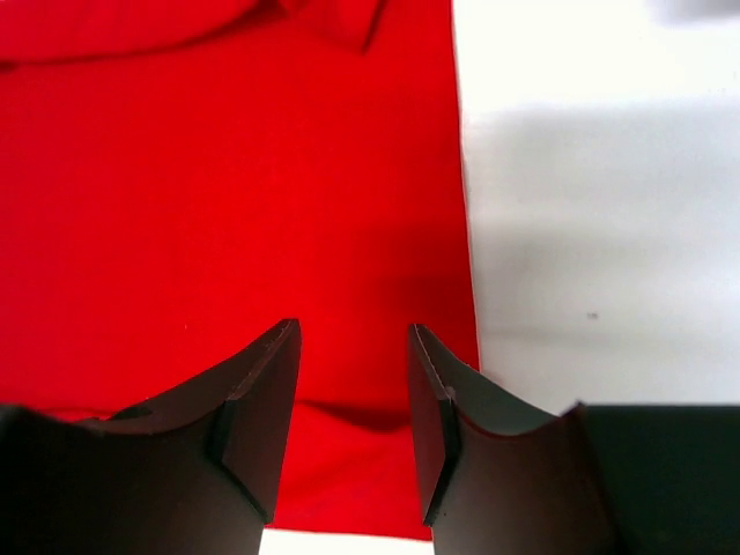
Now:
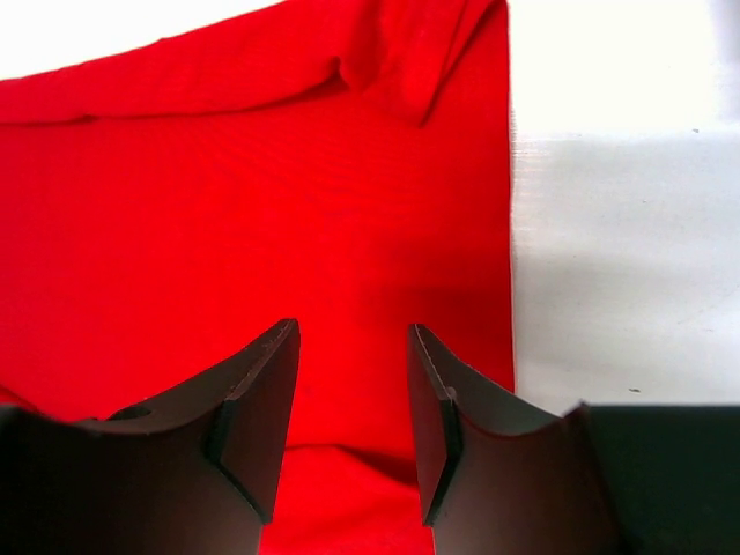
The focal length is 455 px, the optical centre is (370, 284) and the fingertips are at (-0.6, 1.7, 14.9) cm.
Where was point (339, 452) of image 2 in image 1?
[316, 410]
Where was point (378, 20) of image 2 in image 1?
out of view
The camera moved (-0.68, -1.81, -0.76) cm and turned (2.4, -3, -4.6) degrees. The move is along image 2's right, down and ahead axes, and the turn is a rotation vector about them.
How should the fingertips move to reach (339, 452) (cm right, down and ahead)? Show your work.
Match in image 1: (316, 410)
Lens distortion: small
Without the rotation = (316, 410) rotated by (-2.4, 3, 4.6) degrees = (329, 426)
Parallax in y = 426 - 452 = -26 px
Pixels from centre = 426 - 284 = 142 px
Depth = (focal length * move down - pixels from centre * move ahead) / parallax = (455 * (-1.81) - 142 * (-0.76)) / (-26) = (-823.55 - (-107.92)) / (-26) = -715.63 / (-26) = 27.5 cm
Right of the camera = (x - centre x) * depth / focal length = (339 - 370) * 27.5 / 455 = -1.9 cm
Down from the camera = (y - centre y) * depth / focal length = (452 - 284) * 27.5 / 455 = 10.2 cm
Offset = (right, down, depth) - fingertips = (-1.9, 10.2, 27.5) - (-0.6, 1.7, 14.9) = (-1.3, 8.5, 12.6) cm
Between the fingers? no
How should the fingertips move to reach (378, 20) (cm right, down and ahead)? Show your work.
Match in image 1: out of view, so can't triangulate
Depth: about 16.5 cm
Right of the camera = (x - centre x) * depth / focal length = (378 - 370) * 16.5 / 455 = 0.3 cm
Down from the camera = (y - centre y) * depth / focal length = (20 - 284) * 16.5 / 455 = -9.6 cm
Offset = (right, down, depth) - fingertips = (0.3, -9.6, 16.5) - (-0.6, 1.7, 14.9) = (0.9, -11.3, 1.6) cm
Between the fingers? no
